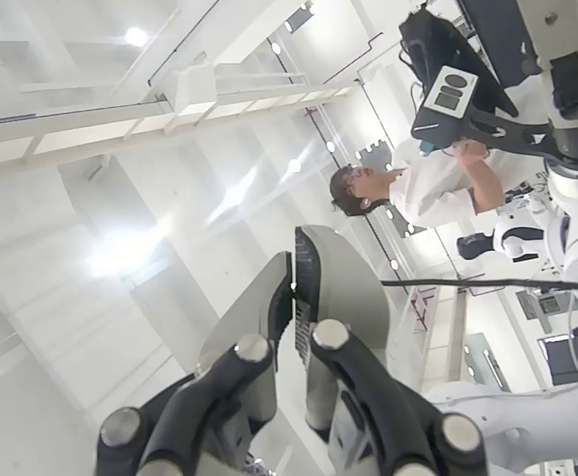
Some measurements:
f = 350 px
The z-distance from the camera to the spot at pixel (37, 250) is 2.7 meters.
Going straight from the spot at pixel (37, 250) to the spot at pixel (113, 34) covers 2.8 meters.
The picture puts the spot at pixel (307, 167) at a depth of 6.0 meters.
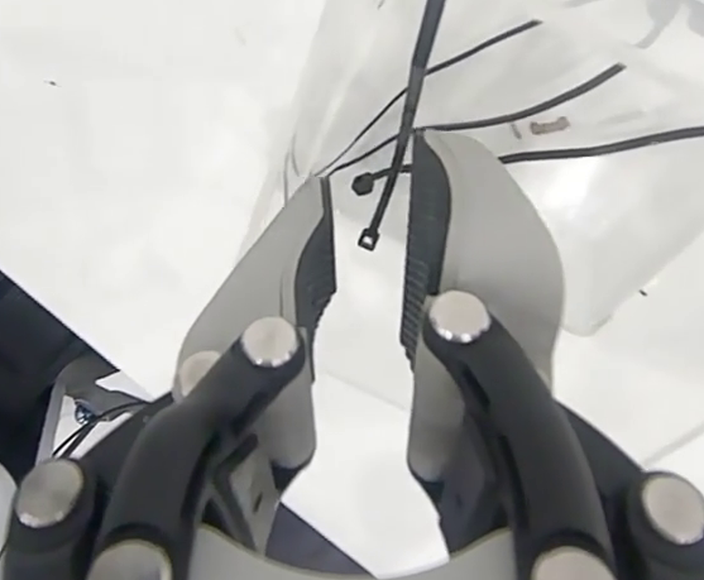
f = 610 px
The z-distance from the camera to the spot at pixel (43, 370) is 0.8 meters.
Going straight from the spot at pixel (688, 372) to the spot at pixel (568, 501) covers 0.1 meters.
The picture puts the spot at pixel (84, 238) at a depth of 0.2 meters.
